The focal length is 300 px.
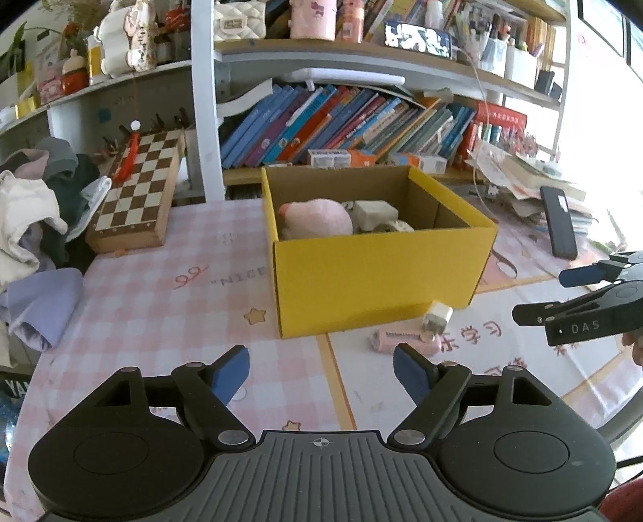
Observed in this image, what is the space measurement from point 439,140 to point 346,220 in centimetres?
51.7

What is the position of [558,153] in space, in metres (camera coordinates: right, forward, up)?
(0.707, 0.634, 0.371)

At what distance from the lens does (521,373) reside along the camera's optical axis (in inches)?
3.10

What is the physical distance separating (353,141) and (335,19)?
294 millimetres

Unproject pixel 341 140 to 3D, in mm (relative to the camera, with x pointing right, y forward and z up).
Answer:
(42, 639, 313)

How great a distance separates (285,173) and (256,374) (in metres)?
0.277

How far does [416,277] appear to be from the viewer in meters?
0.294

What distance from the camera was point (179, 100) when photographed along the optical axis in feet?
2.134

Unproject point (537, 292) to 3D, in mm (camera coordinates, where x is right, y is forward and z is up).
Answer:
(334, 381, -24)

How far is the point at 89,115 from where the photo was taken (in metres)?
0.563

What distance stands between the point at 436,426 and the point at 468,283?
0.299m

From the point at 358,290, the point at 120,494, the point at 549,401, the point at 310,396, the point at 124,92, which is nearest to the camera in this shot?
the point at 120,494

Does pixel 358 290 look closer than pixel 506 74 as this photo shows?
Yes

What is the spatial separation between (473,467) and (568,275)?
0.955 feet

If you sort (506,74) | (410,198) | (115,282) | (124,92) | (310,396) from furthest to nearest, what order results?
(124,92)
(506,74)
(410,198)
(115,282)
(310,396)

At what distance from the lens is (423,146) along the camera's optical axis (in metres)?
0.678

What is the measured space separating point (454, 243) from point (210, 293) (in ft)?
0.951

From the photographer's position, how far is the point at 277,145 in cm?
61.7

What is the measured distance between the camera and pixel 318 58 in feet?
1.784

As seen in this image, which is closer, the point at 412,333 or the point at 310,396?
the point at 310,396

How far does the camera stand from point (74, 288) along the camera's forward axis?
11.81 inches

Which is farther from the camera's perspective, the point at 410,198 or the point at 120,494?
the point at 410,198

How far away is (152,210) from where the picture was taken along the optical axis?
0.420 meters
